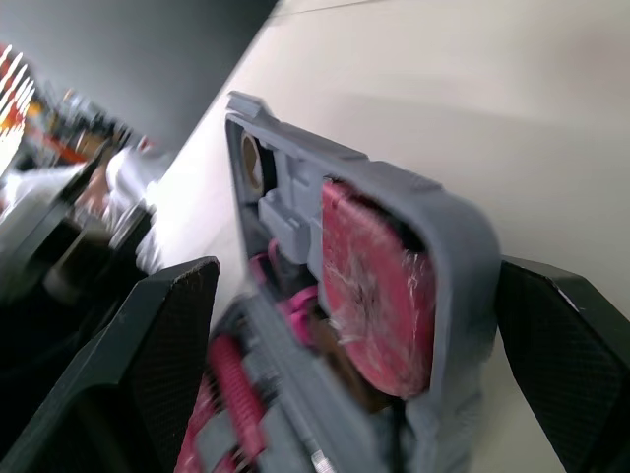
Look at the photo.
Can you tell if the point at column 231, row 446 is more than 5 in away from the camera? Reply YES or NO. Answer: YES
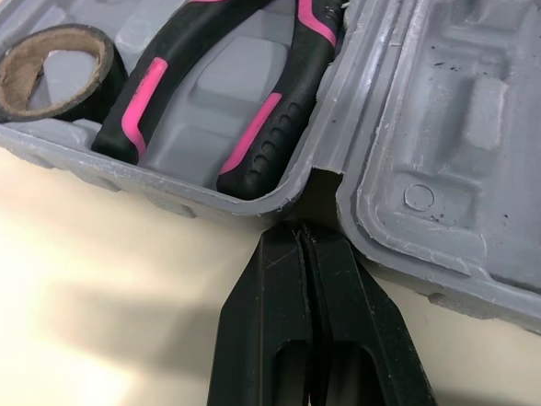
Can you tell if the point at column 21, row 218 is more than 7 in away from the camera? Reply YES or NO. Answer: NO
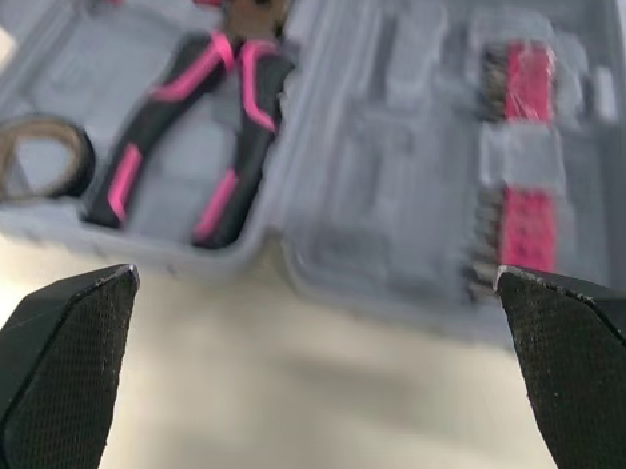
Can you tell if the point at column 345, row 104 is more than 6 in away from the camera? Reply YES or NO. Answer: YES
